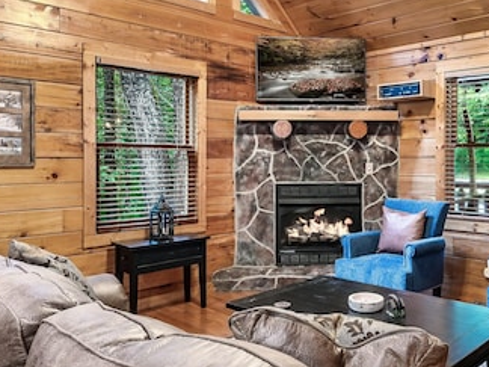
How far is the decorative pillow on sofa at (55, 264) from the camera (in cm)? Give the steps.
Endpoints: (7, 251), (92, 289)
True span ≈ 37.4 cm
Span in pixels = sqrt((92 - 7)^2 + (289 - 251)^2) = 93 px
Focal length ≈ 510 px
Distance from the camera = focal length * true span / span in pixels = 510 * 37.4 / 93 = 205.1 cm
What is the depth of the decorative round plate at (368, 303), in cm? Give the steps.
Endpoints: (347, 302), (384, 302)
True span ≈ 18.9 cm
Span in pixels = 384 - 347 = 37 px
Distance from the camera = focal length * true span / span in pixels = 510 * 18.9 / 37 = 260.5 cm
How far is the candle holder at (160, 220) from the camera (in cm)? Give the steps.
Endpoints: (161, 194), (161, 241)
True span ≈ 39.2 cm
Span in pixels = 241 - 194 = 47 px
Distance from the camera = focal length * true span / span in pixels = 510 * 39.2 / 47 = 425.4 cm
